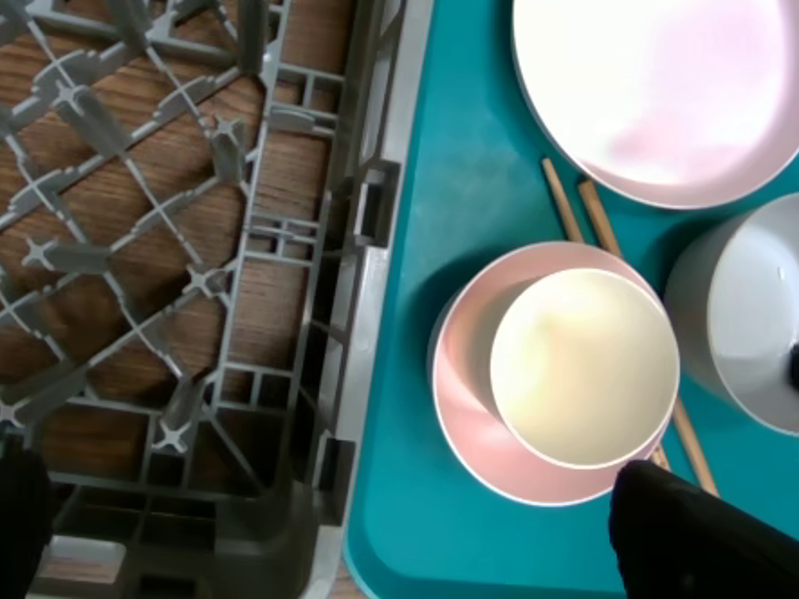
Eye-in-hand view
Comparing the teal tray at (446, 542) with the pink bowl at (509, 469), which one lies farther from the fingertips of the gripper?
teal tray

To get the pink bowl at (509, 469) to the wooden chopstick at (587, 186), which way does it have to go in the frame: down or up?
up

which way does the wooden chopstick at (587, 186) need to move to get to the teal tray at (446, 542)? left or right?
left

